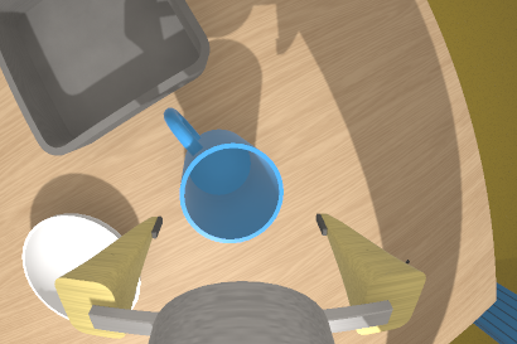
Is the mug at x=226, y=183 on the gripper's right or left side?
left
What is the depth value of the mug at x=226, y=183? A rough figure will do.
31 centimetres
From the wrist camera view, how far is the bin at x=92, y=34 from the fingertips? A rough figure will do.
23 centimetres
gripper pushed 20 centimetres where it points... still short of the bowl at x=63, y=252?
no
how much left or right till im lined up with the bowl at x=63, y=252
A rough figure will do.
left: 19 centimetres
For the TCP to reach point x=252, y=73, what translation is needed in the TCP frame? A rough figure will do.
right: 1 centimetre, up: 7 centimetres, forward: 16 centimetres
